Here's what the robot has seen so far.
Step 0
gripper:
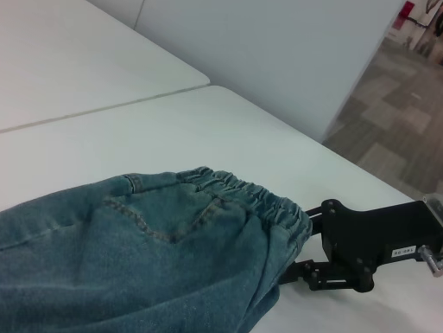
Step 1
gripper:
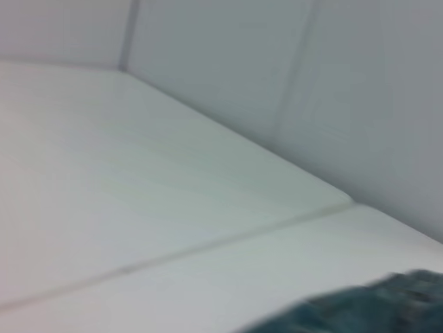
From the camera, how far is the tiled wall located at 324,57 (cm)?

around 84.0 cm

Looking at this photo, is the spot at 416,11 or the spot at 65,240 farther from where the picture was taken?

the spot at 416,11

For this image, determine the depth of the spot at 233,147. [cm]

around 87.8 cm

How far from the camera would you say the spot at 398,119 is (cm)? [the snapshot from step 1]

around 77.9 cm

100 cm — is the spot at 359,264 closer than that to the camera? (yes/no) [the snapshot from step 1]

yes

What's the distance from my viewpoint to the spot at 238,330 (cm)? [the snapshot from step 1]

around 42.4 cm

